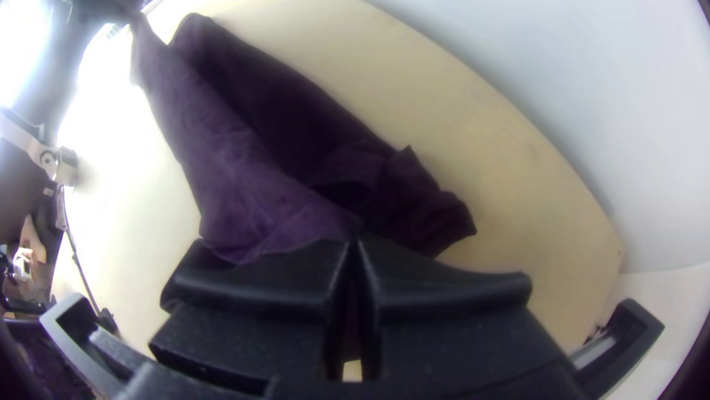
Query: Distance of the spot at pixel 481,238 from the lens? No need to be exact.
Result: 27cm
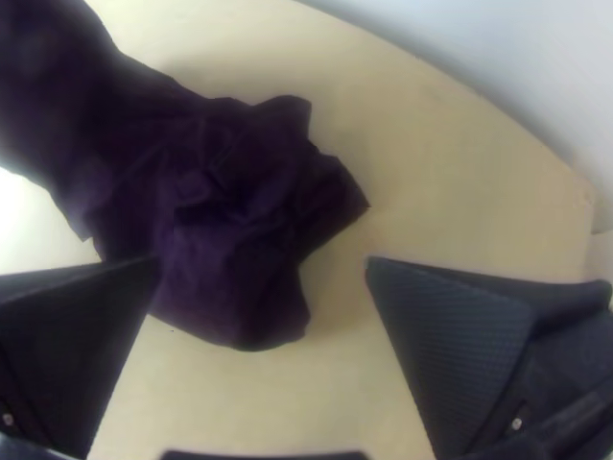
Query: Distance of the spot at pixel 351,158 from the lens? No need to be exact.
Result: 32cm
